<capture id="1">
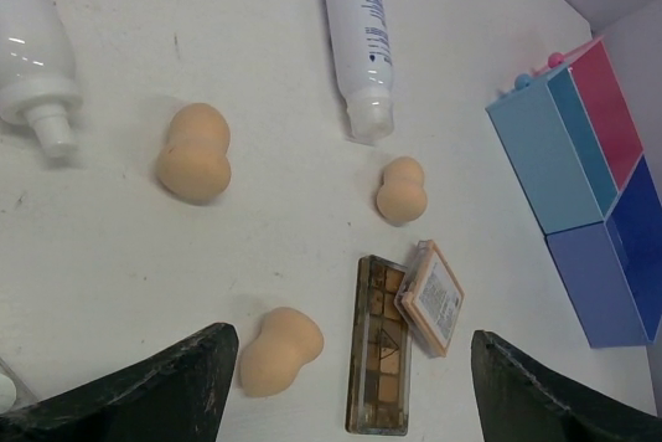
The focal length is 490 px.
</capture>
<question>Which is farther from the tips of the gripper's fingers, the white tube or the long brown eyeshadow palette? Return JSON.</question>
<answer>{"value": "white tube"}</answer>
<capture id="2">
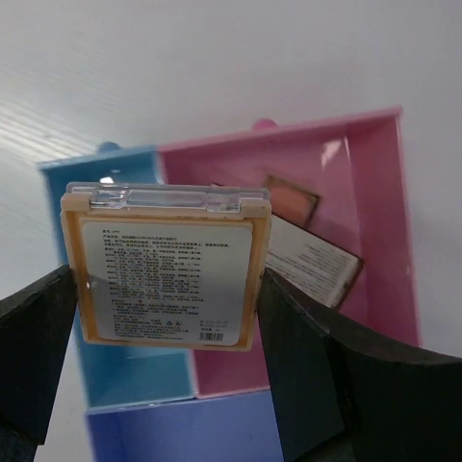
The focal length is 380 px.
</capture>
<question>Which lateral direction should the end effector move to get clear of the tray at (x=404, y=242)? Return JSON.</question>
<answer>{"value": "left"}</answer>
